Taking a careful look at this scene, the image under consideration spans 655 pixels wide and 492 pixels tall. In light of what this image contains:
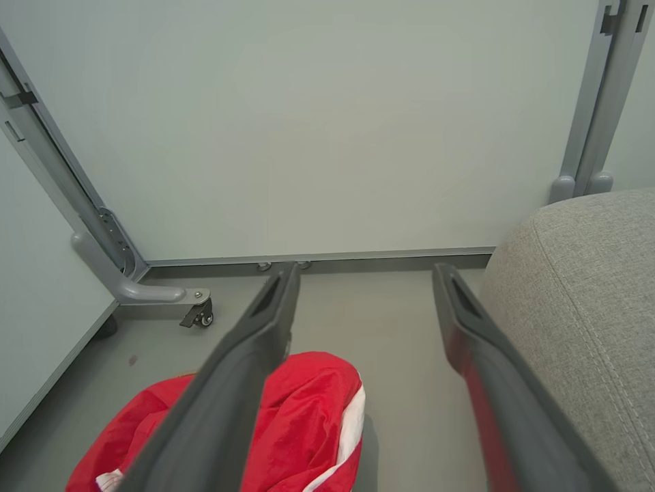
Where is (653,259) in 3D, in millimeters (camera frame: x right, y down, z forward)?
(261, 11, 241)

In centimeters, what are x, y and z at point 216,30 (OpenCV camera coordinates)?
(-17.2, -33.6, 52.6)

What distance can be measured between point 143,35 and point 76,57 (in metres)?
0.141

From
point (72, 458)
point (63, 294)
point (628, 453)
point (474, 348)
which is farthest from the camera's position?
point (63, 294)

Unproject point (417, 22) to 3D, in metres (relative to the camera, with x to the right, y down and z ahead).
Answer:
(0.132, -0.329, 0.475)

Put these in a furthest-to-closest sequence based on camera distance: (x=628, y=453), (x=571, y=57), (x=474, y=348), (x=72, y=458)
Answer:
1. (x=72, y=458)
2. (x=571, y=57)
3. (x=628, y=453)
4. (x=474, y=348)

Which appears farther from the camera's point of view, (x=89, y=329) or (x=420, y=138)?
(x=89, y=329)

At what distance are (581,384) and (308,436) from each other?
0.918 ft

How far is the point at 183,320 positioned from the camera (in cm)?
72.7

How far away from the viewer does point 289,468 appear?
361mm

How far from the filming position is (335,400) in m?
0.382

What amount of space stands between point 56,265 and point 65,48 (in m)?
0.379

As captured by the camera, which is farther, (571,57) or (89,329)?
(89,329)

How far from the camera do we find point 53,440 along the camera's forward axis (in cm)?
61.3

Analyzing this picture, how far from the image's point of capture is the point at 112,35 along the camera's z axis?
0.553 metres

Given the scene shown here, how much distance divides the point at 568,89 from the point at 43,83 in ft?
2.986

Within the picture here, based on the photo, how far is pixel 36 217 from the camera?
60.5 cm

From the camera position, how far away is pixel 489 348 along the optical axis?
73mm

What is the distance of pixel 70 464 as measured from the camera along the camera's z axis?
0.572 metres

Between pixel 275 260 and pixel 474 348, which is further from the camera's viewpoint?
pixel 275 260

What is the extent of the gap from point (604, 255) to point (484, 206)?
0.386 metres

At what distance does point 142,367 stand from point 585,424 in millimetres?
757

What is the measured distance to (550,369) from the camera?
0.805 ft
